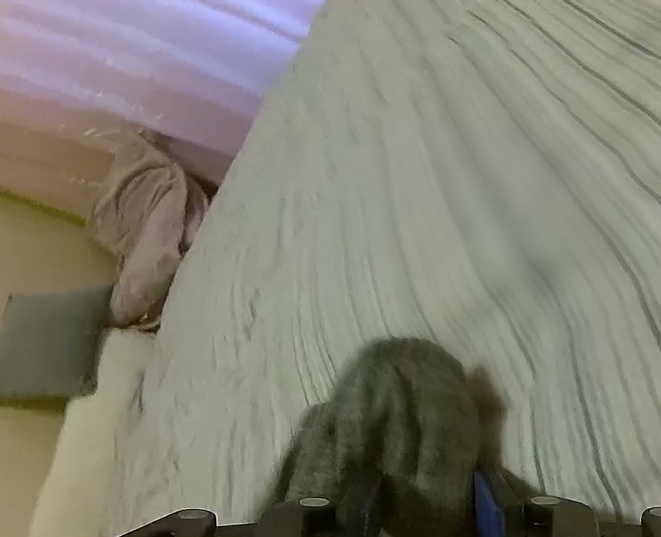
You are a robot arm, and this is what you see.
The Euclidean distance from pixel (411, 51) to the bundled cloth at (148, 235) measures 1.34 m.
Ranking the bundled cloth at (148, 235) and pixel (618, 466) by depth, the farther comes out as the bundled cloth at (148, 235).
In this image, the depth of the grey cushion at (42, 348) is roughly 1.44 m.
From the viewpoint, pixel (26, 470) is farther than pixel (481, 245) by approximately 1.05 m.
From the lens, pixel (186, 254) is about 1.51 m away.
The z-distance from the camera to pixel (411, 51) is 0.43 m.
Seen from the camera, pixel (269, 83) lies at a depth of 1.63 m.
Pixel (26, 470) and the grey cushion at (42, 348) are 0.36 m apart.
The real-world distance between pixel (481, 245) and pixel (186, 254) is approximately 1.36 m.
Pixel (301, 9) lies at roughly 1.48 m from the camera.
